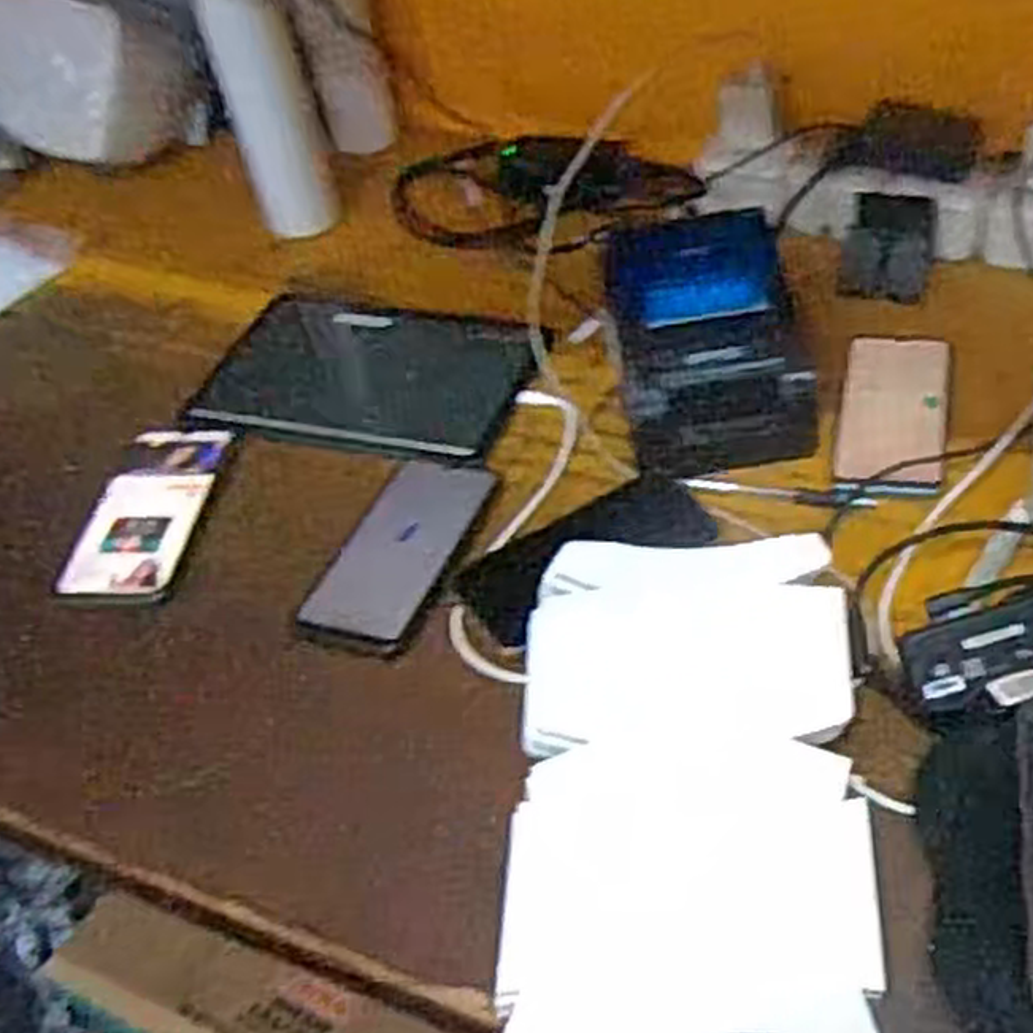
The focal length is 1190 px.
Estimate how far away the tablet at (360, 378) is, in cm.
90.4
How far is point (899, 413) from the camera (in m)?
0.824
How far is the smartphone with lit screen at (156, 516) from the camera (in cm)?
82.1
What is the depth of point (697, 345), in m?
0.758
